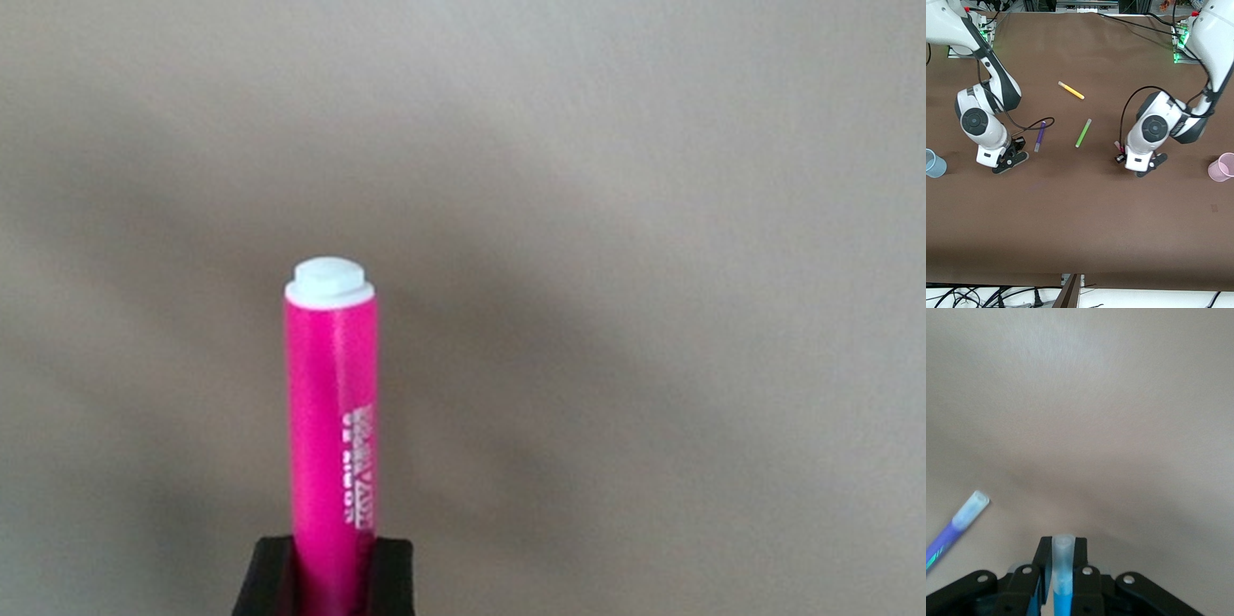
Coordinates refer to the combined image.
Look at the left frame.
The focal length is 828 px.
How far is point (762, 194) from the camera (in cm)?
18.6
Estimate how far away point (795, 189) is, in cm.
18.5
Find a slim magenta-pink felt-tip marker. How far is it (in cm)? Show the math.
Position in the image: (331, 440)
Edge pixels: (293, 518), (373, 518)
Apparent size = 373 - 293 = 80 px
Physical size ~ 1.5 cm
Distance = focal length * physical size / apparent size = 828 * 1.5 / 80 = 15.5 cm
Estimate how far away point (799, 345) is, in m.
0.194
